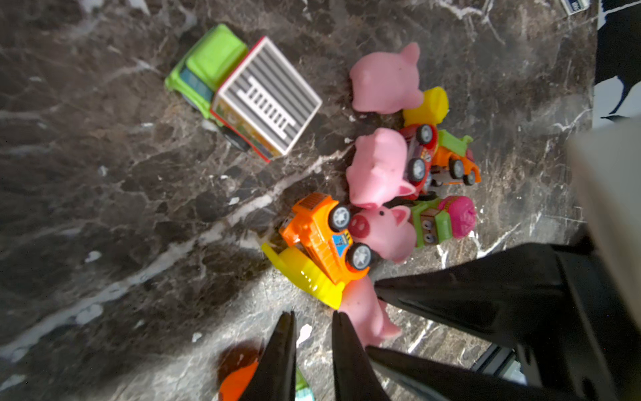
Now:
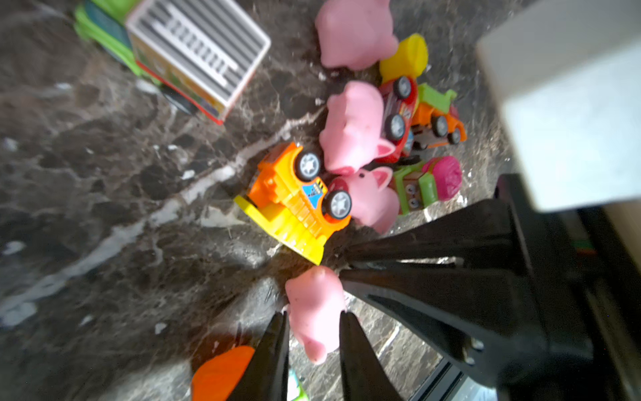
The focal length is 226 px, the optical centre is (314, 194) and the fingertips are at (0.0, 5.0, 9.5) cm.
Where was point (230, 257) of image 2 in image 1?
[261, 276]
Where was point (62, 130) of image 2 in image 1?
[141, 160]
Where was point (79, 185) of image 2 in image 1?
[149, 206]
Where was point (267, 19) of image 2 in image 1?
[310, 71]
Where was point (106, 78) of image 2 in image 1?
[179, 118]
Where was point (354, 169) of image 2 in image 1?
[376, 205]
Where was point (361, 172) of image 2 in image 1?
[381, 210]
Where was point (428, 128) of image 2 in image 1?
[445, 169]
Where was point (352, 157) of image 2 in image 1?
[376, 195]
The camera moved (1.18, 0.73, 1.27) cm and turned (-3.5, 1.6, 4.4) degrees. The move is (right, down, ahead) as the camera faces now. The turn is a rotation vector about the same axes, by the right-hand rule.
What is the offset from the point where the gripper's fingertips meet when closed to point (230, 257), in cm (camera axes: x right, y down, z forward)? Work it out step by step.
In image 1: (261, 276)
Lens distortion: small
With the camera's turn undone = (261, 276) rotated by (3.5, -1.6, -4.4) degrees = (261, 265)
Parallax in x = 261 − 230 = 31 px
Pixels from centre = 261 − 314 = -53 px
Depth = (focal length × move right − pixels from centre × move ahead) ÷ parallax = (226 × 1.18 − (-53) × 1.27) ÷ 31 = (266.68 − (-67.31)) ÷ 31 = 333.99 ÷ 31 = 10.8 cm
Right of the camera ≈ -4.0 cm
Down from the camera ≈ 2.8 cm
From the fingertips = (right, down, depth) − fingertips = (-4.0, 2.8, 10.8) − (0.0, 5.0, 9.5) = (-4.0, -2.2, 1.3) cm
Is that point where the fingertips would close? no
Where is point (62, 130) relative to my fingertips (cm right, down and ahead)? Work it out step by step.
In image 1: (141, 160)
Lens distortion: small
With the camera's turn undone = (141, 160) rotated by (3.5, -1.6, -4.4) degrees = (126, 159)
Parallax in x = 126 − 62 = 64 px
Pixels from centre = 126 − 314 = -188 px
Depth = (focal length × move right − pixels from centre × move ahead) ÷ parallax = (226 × 1.18 − (-188) × 1.27) ÷ 64 = (266.68 − (-238.76)) ÷ 64 = 505.44 ÷ 64 = 7.9 cm
Right of the camera ≈ -8.9 cm
Down from the camera ≈ -2.1 cm
From the fingertips = (right, down, depth) − fingertips = (-8.9, -2.1, 7.9) − (0.0, 5.0, 9.5) = (-8.9, -7.1, -1.6) cm
Is that point where the fingertips would close? no
